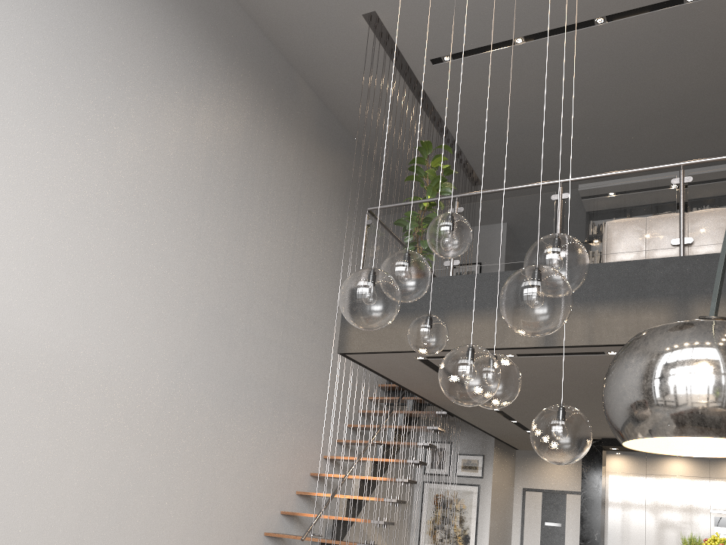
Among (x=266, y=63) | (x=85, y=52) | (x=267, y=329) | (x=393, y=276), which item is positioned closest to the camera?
(x=393, y=276)

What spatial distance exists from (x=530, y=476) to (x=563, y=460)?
805cm

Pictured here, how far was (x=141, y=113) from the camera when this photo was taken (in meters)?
5.45

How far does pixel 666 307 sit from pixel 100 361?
3.96m

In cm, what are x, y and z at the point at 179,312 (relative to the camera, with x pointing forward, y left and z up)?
(555, 153, -34)

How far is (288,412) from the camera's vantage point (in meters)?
6.80

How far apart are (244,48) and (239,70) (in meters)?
0.26

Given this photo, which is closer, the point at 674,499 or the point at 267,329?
the point at 267,329

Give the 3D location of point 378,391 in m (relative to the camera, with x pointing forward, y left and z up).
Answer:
(8.66, -0.20, -1.57)

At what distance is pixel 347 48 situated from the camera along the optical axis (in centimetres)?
716

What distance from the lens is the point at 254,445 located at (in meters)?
6.23

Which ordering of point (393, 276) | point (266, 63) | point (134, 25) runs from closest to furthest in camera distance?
1. point (393, 276)
2. point (134, 25)
3. point (266, 63)

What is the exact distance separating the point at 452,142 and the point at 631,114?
2060 mm

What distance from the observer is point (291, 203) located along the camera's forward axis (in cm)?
724

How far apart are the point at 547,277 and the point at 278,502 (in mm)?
5136

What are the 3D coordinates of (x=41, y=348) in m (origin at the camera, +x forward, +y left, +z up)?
(4.37, 2.13, -0.50)

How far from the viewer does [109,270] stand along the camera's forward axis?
4.96 meters

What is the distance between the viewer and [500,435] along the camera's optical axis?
8917 mm

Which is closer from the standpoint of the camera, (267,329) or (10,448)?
(10,448)

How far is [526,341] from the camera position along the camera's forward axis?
4748 millimetres

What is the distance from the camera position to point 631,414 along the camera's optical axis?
106 cm

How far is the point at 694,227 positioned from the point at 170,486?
14.4 feet

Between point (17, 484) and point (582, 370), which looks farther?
point (582, 370)
